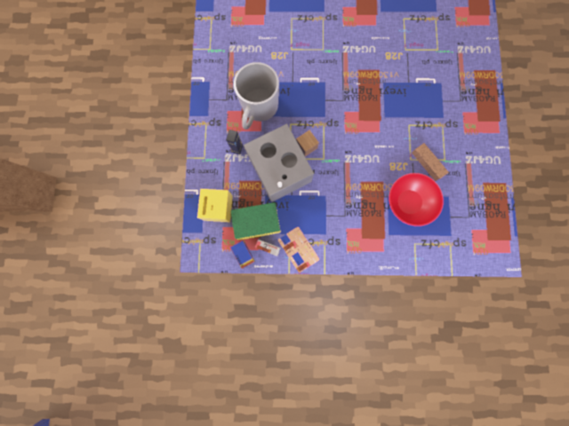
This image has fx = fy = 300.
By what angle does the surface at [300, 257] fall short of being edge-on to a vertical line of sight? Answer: approx. 90 degrees
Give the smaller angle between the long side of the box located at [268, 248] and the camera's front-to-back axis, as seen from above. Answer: approx. 65 degrees
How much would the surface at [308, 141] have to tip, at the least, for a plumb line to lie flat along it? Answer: approx. 89 degrees
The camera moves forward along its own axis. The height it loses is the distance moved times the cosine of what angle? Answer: approx. 8 degrees
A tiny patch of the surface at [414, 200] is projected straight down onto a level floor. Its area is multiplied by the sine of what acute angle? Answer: approx. 90 degrees
